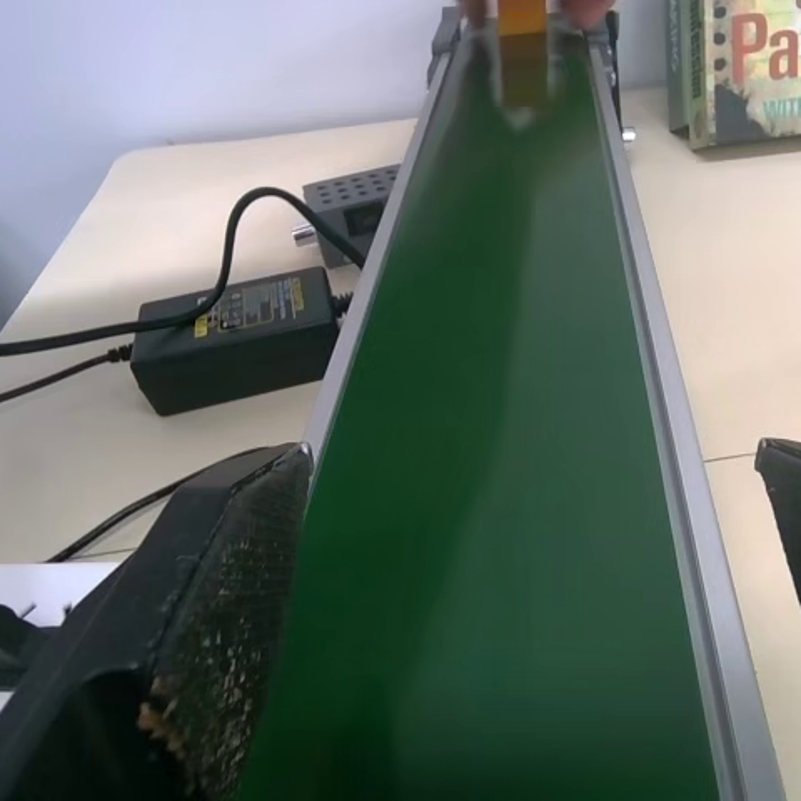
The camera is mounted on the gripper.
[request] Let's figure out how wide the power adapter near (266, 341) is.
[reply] The real width of the power adapter near (266, 341) is roughly 0.052 m.
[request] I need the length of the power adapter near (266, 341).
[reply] Lengthwise, the power adapter near (266, 341) comes in at around 0.092 m.
